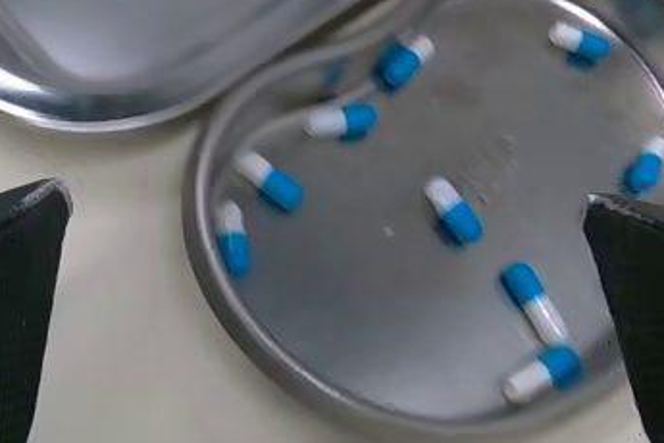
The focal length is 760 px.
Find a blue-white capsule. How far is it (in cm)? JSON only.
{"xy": [278, 185], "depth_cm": 20.2}
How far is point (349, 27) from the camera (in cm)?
22.7
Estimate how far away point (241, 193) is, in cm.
20.1
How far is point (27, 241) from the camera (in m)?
0.085
